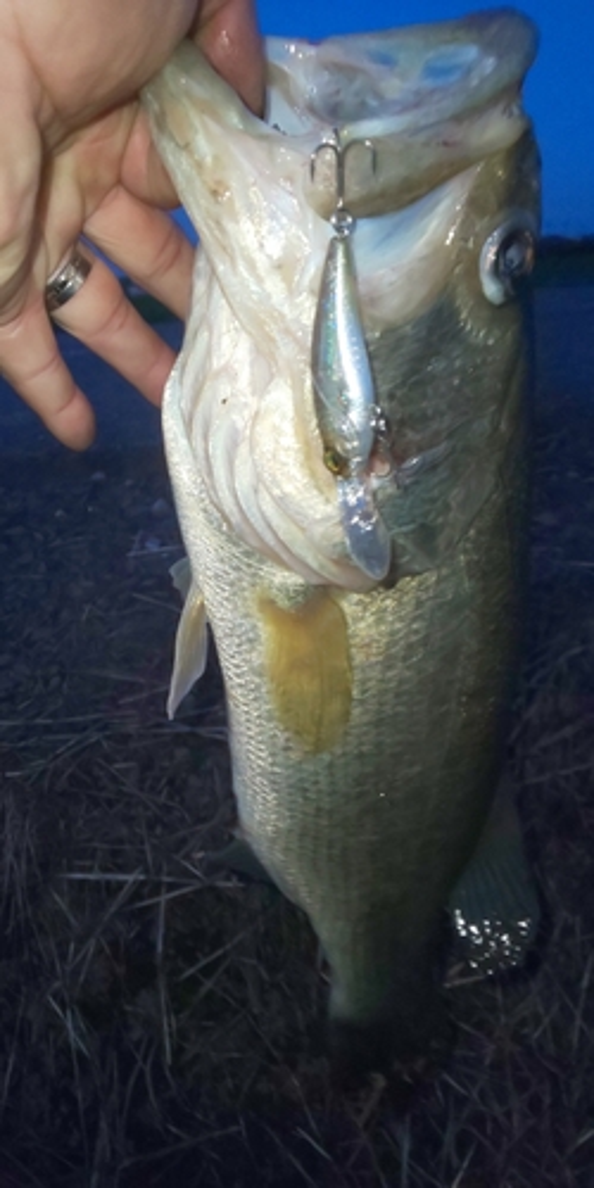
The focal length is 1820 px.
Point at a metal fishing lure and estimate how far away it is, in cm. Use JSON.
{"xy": [345, 386], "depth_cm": 41.7}
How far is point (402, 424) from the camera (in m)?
0.43
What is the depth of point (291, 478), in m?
0.44
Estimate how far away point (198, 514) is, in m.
0.47
